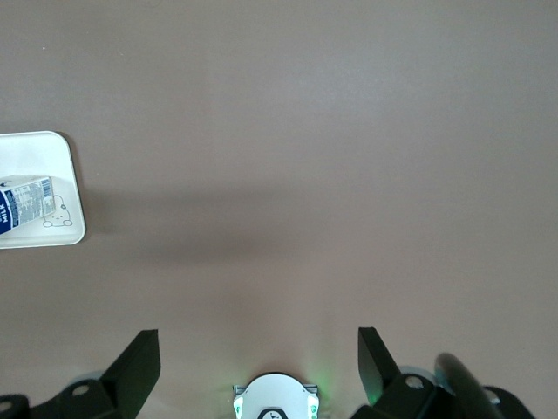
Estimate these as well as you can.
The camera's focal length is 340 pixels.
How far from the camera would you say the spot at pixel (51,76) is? 597 millimetres
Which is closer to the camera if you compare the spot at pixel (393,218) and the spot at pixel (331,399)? the spot at pixel (393,218)
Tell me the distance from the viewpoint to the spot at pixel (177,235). 663 millimetres
